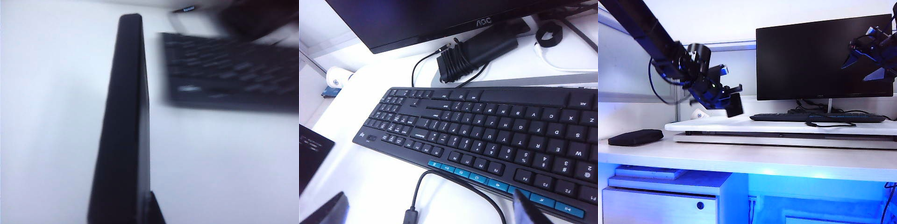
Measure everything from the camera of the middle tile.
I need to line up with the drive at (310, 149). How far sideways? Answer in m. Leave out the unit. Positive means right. -0.249
